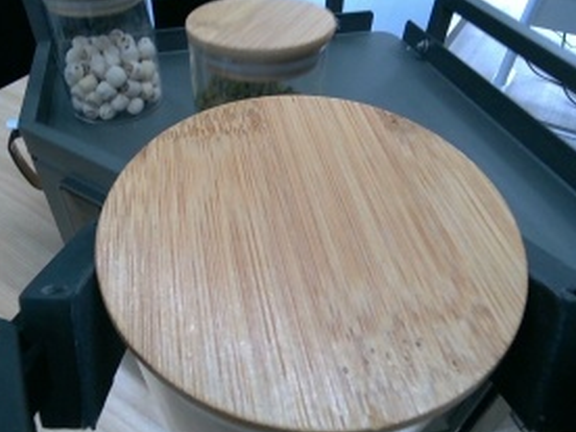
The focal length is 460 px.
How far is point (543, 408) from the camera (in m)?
0.068
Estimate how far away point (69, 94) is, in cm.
29.8
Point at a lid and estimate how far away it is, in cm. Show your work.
Pixel: (245, 28)
Edges: (186, 29), (334, 29)
Size in the image = 334 - 186 = 148 px
Real size ≈ 6.4 cm
Depth = focal length × real size / size in the image = 460 × 6.4 / 148 = 19.9 cm
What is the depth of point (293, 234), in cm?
6.1
